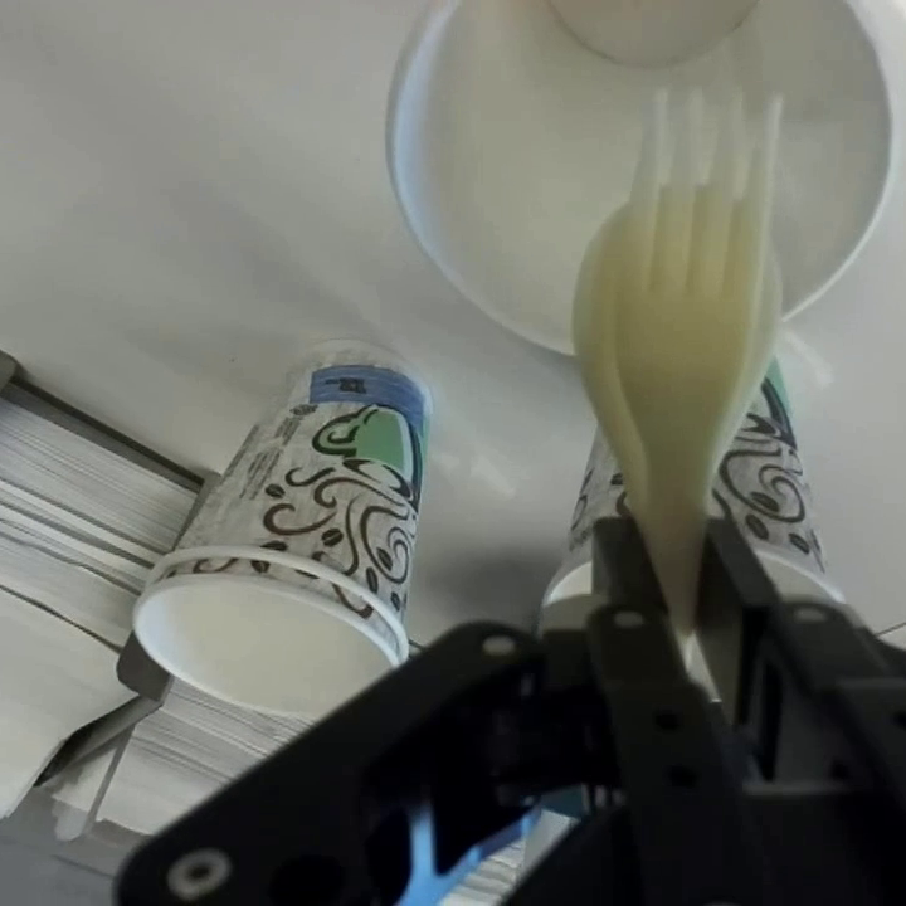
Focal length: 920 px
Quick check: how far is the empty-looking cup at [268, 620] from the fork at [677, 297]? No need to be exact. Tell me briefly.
roughly 0.18 m

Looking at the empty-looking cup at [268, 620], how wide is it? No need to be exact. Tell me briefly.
Roughly 0.07 m.

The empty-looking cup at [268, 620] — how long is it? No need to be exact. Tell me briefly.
Roughly 0.13 m at its longest.

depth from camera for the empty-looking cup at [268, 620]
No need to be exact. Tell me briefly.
Looks like 0.29 m.

